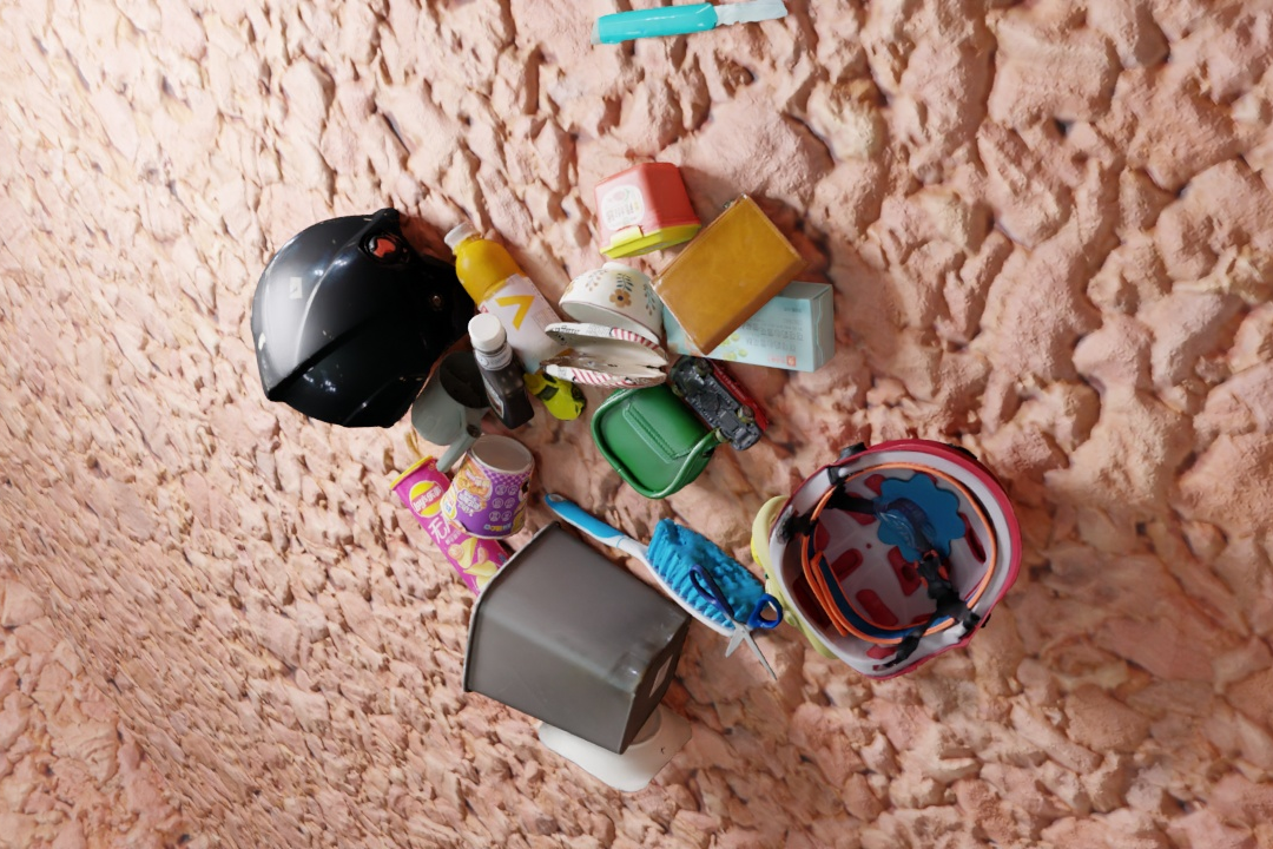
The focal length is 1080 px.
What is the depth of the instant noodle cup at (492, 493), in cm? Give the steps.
Edges: (520, 441), (468, 532)
True span ~ 13.2 cm
Apparent span = sqrt((520 - 468)**2 + (532 - 441)**2) = 105 px
Depth = focal length * true span / apparent span = 1080 * 13.2 / 105 = 135.8 cm
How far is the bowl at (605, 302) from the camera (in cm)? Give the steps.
Edges: (559, 301), (664, 330)
True span ~ 11.4 cm
Apparent span = sqrt((664 - 559)**2 + (330 - 301)**2) = 109 px
Depth = focal length * true span / apparent span = 1080 * 11.4 / 109 = 113.0 cm
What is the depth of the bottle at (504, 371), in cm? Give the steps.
Edges: (481, 313), (517, 427)
True span ~ 13.6 cm
Apparent span = sqrt((517 - 481)**2 + (427 - 313)**2) = 120 px
Depth = focal length * true span / apparent span = 1080 * 13.6 / 120 = 122.4 cm
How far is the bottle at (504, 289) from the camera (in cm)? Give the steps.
Edges: (453, 227), (555, 356)
True span ~ 18.7 cm
Apparent span = sqrt((555 - 453)**2 + (356 - 227)**2) = 164 px
Depth = focal length * true span / apparent span = 1080 * 18.7 / 164 = 123.1 cm
